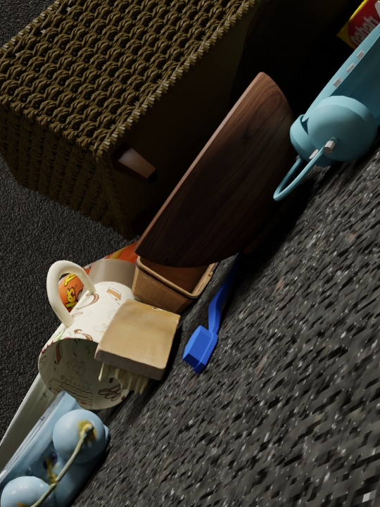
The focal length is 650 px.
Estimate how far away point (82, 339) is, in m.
0.530
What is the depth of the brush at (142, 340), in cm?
48.9
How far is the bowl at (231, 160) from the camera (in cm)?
44.0
